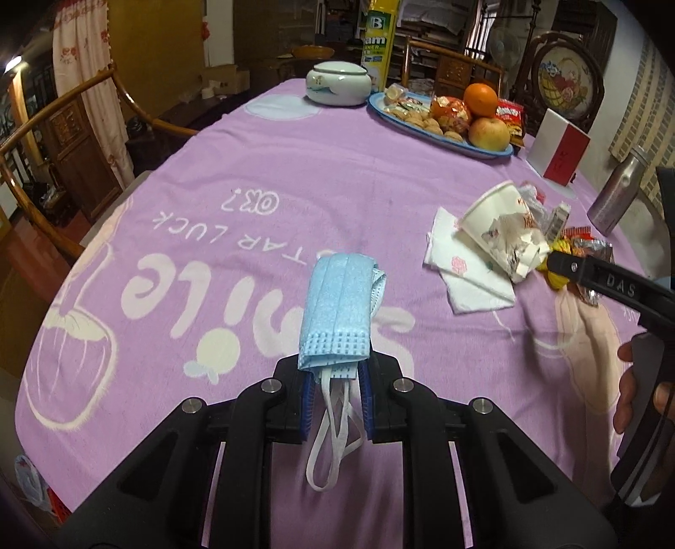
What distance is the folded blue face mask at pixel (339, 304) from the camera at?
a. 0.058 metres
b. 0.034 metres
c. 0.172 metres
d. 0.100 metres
d.
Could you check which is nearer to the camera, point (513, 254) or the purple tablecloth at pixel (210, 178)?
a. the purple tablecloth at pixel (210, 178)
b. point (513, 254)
b.
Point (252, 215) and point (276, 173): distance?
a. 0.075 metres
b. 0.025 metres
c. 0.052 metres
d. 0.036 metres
a.
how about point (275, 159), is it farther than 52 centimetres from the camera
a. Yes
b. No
b.
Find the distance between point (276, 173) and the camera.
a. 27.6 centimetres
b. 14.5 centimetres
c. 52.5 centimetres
a.
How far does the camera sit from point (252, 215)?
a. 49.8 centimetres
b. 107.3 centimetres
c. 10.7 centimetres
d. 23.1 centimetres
d.
